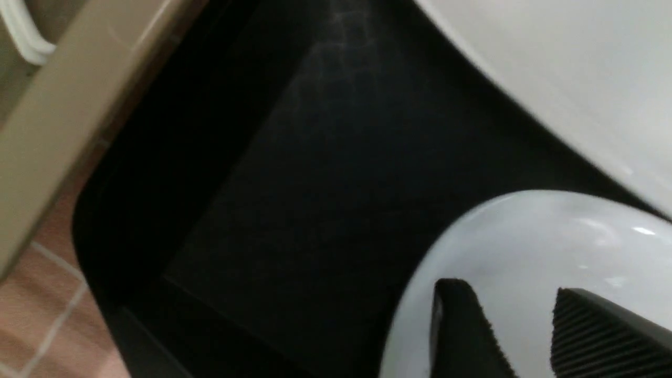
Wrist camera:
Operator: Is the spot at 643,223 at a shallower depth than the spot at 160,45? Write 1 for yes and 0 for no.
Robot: 0
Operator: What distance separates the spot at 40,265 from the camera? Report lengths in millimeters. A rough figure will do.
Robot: The range from the camera to the spot at 40,265 is 174 millimetres.
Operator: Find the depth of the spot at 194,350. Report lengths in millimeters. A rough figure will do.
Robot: The picture puts the spot at 194,350 at a depth of 166 millimetres.
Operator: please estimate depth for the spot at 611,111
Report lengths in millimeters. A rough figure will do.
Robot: The picture puts the spot at 611,111 at a depth of 176 millimetres.
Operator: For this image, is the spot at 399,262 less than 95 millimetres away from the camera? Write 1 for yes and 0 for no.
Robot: 0
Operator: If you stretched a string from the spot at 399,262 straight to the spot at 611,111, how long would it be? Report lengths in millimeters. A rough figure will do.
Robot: Between the spot at 399,262 and the spot at 611,111, the distance is 96 millimetres.
